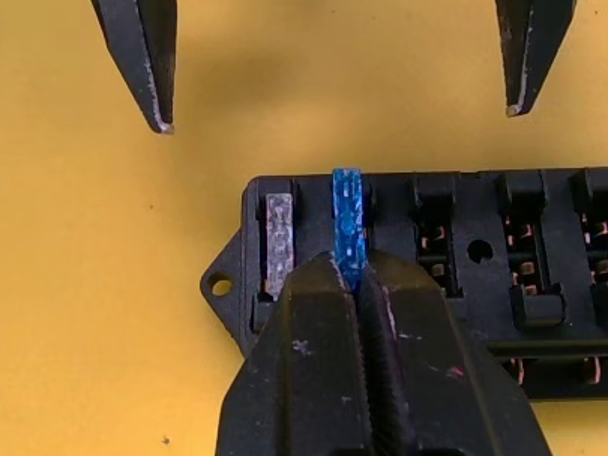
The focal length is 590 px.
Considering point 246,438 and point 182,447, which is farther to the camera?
point 182,447

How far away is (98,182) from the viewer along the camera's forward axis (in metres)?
0.139

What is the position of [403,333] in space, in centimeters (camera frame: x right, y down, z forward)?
(1.2, 1.3, 7.1)

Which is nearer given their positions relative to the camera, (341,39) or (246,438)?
(246,438)

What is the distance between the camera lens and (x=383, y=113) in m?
0.142

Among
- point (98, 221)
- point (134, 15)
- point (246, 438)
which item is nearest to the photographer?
point (246, 438)

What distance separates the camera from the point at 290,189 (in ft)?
0.363

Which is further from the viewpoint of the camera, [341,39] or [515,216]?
[341,39]

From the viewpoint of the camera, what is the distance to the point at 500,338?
0.320ft

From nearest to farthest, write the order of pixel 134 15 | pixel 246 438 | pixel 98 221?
pixel 246 438, pixel 134 15, pixel 98 221

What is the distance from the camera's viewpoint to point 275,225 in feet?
0.357

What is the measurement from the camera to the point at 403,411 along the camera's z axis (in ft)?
0.201

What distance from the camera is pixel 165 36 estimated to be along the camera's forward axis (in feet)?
0.367

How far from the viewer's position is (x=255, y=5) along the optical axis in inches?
6.16

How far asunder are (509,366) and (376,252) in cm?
3.2

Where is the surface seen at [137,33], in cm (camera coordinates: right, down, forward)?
(-3.0, -3.4, 10.3)

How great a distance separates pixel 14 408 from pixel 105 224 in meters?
0.043

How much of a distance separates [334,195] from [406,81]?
55 mm

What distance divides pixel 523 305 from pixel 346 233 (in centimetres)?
3.1

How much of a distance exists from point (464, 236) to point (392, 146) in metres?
0.040

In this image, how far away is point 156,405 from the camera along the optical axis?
12.0cm

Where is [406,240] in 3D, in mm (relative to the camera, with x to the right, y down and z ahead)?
(18, 2, 106)

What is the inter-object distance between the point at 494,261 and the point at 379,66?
6.6cm
